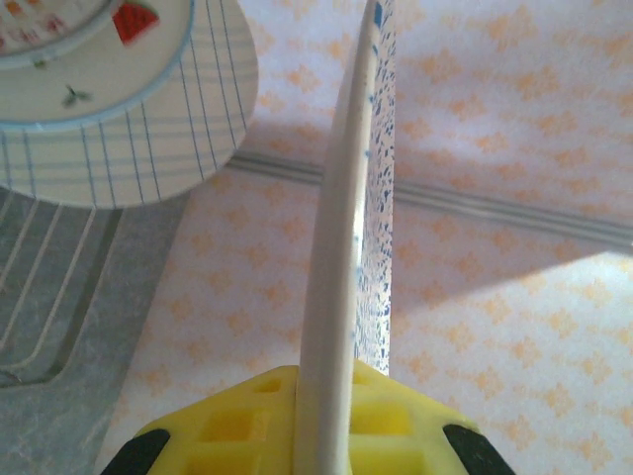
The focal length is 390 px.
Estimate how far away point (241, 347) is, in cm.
76.5
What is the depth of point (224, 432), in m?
0.067
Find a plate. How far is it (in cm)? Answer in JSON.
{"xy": [139, 157], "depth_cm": 29.7}
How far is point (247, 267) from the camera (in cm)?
80.9
